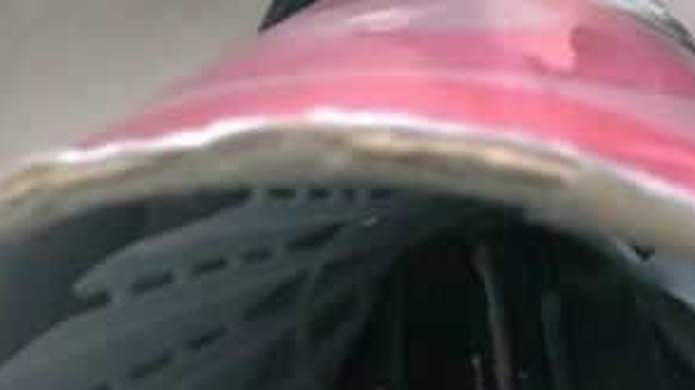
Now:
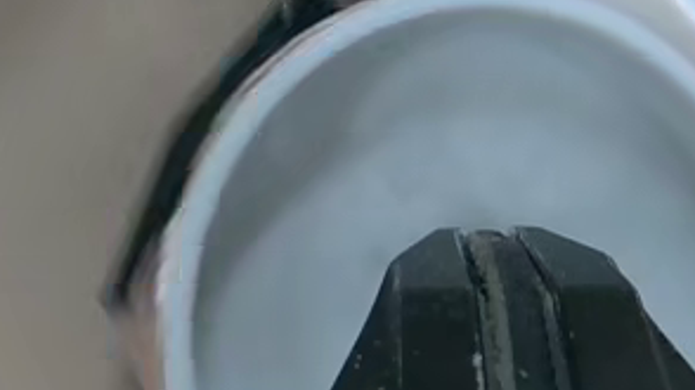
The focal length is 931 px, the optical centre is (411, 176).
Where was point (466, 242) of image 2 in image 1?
on the gripper
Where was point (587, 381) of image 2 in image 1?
on the gripper
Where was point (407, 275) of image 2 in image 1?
on the gripper
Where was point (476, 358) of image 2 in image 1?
on the gripper
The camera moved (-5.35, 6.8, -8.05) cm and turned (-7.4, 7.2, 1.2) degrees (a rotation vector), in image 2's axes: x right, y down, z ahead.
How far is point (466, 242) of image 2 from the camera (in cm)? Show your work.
In image 1: it moves with the camera, so can't triangulate
Depth by eye ≈ 8.3 cm
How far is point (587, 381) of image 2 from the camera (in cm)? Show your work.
In image 1: it moves with the camera, so can't triangulate
Depth by eye ≈ 6.6 cm
